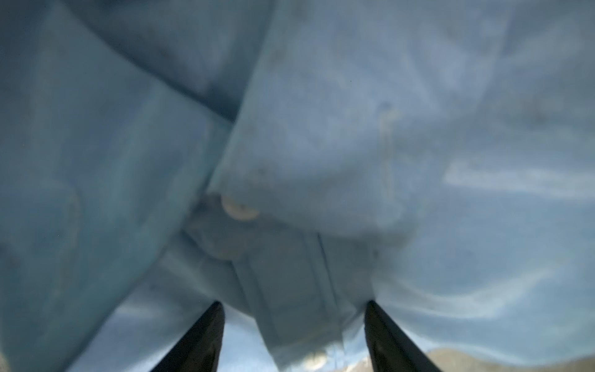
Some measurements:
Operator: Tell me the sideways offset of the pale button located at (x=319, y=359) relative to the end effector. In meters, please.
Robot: right: 0.013 meters
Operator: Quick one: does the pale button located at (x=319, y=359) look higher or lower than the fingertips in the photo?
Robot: lower
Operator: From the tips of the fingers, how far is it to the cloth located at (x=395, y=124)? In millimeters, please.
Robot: around 82 millimeters
